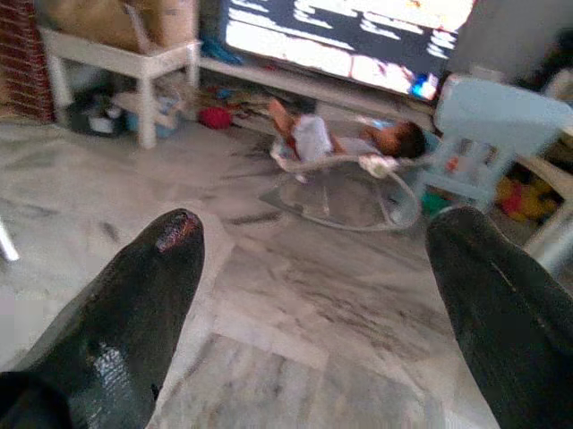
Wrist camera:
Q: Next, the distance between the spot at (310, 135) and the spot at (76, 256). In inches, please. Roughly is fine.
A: 32 in
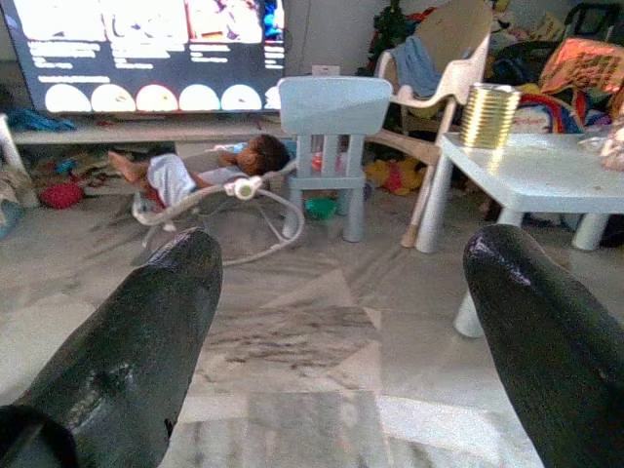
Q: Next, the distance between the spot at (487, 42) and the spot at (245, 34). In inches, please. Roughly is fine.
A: 38 in
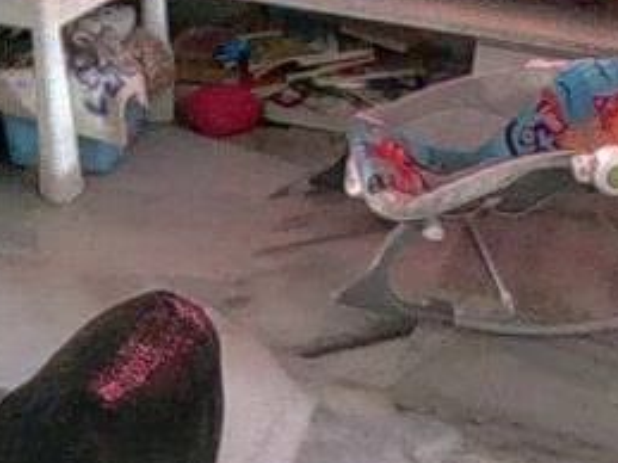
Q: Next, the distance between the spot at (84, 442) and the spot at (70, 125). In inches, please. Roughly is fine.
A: 66 in
